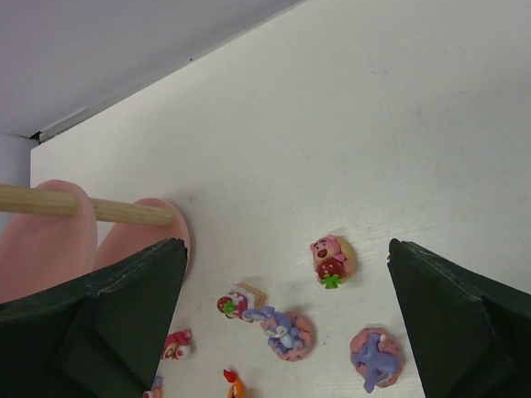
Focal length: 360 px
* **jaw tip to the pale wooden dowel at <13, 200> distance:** 376 millimetres
